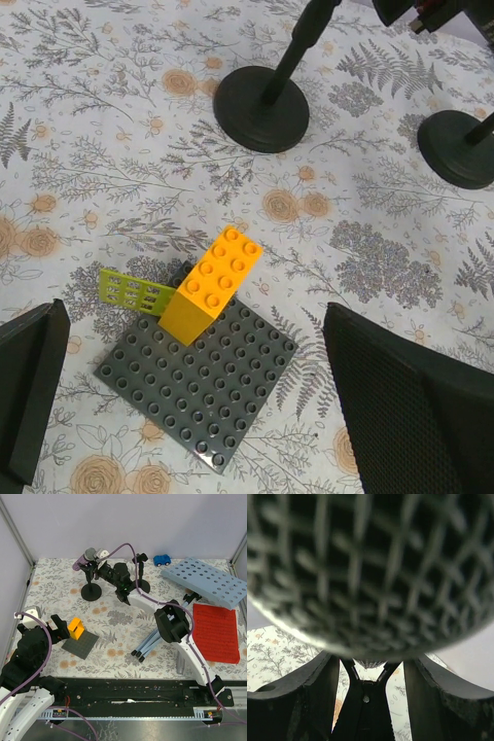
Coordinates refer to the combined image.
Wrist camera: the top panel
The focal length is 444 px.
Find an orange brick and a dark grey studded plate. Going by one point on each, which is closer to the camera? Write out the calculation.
Orange brick: pixel (214, 283), depth: about 29.5 cm
Dark grey studded plate: pixel (204, 381), depth: about 36.5 cm
Depths: 29.5 < 36.5
Answer: orange brick
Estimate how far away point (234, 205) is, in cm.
44.9
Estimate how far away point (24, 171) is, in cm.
41.5
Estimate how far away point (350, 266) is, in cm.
44.9
